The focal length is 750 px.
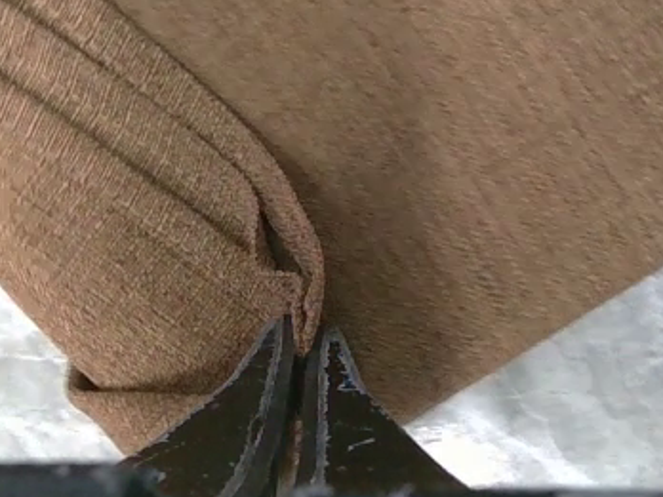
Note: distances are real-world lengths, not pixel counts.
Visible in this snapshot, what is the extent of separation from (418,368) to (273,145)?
0.185 ft

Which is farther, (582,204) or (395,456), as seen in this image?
(582,204)

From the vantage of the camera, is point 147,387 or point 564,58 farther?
point 147,387

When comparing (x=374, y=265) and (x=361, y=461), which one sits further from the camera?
(x=374, y=265)

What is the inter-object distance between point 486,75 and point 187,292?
0.245 feet

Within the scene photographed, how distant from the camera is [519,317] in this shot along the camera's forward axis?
0.499 ft

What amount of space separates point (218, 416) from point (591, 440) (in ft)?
0.313

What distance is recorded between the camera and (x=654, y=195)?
14.2 cm

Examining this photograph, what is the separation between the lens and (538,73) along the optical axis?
0.142 metres

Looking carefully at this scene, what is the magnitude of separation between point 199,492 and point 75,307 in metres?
0.101

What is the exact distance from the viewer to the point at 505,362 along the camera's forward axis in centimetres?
15.5

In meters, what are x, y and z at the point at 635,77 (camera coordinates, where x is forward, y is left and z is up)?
(0.138, -0.057, 0.032)

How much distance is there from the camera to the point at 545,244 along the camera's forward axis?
0.148 meters

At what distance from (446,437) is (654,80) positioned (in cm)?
8.5

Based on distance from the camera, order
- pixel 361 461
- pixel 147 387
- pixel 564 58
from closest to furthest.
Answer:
pixel 361 461 → pixel 564 58 → pixel 147 387

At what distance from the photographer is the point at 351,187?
15.4 centimetres

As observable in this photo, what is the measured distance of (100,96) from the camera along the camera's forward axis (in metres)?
0.155

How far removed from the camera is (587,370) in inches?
6.10

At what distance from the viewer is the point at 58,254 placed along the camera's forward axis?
0.160 metres

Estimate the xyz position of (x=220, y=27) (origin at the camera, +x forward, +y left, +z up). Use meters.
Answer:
(0.154, 0.023, 0.045)

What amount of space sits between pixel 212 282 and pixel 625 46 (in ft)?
0.304

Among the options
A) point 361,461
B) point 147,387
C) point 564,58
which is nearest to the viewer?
point 361,461

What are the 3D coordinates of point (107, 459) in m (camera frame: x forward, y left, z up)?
(0.186, 0.056, -0.053)
